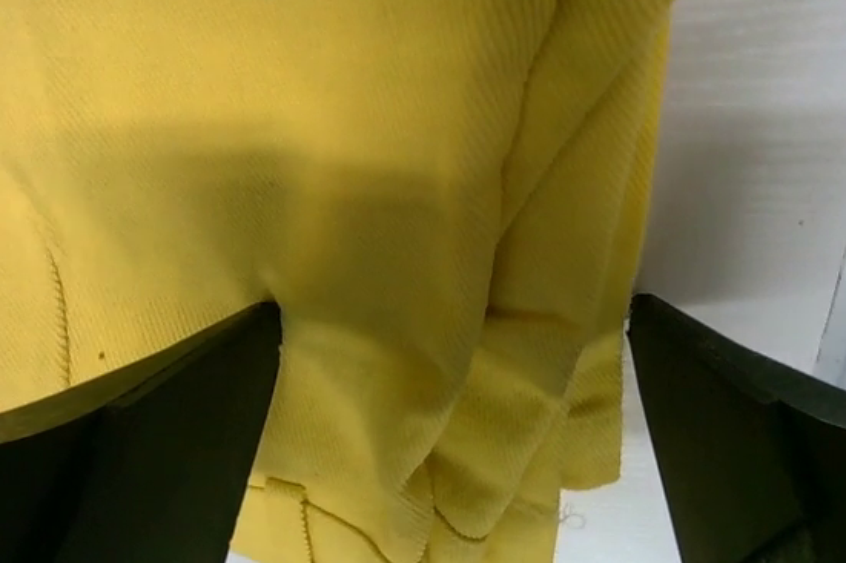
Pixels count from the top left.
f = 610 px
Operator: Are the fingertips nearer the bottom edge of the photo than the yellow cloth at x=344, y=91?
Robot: Yes
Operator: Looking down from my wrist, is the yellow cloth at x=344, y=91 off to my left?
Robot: Yes
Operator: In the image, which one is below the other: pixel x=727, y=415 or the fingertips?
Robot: Pixel x=727, y=415
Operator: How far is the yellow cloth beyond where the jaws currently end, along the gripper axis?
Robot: 1.5 cm
